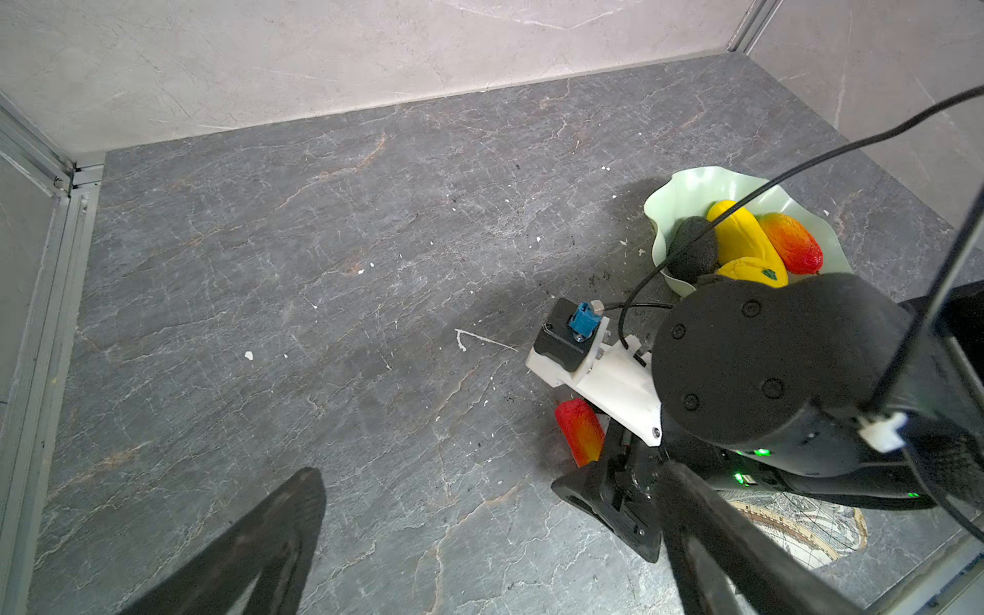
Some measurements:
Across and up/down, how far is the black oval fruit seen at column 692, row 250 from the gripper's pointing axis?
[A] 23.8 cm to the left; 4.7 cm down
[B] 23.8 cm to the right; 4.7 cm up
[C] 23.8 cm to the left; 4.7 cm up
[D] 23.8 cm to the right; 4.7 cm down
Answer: D
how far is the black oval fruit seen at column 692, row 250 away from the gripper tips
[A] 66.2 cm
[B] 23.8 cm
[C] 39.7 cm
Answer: C
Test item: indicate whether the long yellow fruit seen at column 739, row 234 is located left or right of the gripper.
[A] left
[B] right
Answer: B
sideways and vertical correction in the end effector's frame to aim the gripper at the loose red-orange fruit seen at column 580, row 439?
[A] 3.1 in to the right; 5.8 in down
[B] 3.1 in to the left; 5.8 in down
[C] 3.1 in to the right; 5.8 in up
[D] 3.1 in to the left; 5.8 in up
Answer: A
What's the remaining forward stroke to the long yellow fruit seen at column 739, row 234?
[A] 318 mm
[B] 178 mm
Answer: A
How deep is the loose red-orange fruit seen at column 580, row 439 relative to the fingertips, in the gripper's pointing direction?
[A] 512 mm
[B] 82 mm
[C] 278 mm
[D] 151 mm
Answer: D
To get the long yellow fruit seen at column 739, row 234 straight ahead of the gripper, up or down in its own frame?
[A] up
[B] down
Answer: B
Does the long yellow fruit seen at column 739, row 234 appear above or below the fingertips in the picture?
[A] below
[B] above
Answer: B
